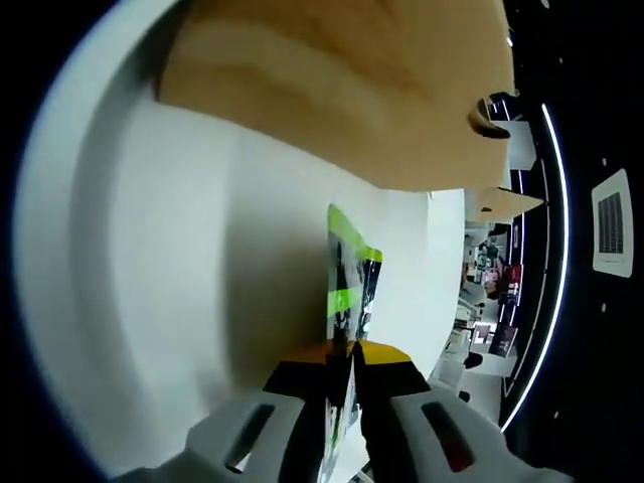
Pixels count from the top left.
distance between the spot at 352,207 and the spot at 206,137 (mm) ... 97
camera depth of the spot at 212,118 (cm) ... 6.1
